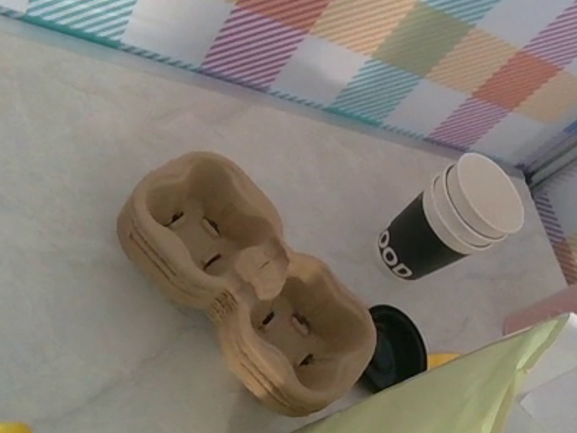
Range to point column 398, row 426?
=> ~0.273 m.
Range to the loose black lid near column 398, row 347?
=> ~0.544 m.
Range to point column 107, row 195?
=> ~0.482 m.
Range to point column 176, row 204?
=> ~0.446 m.
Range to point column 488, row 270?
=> ~0.711 m.
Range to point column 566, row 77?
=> ~0.758 m.
